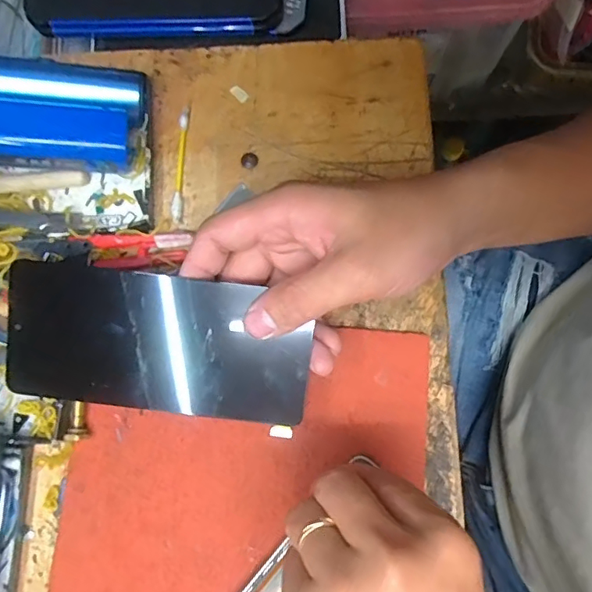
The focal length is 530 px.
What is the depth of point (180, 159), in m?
0.332
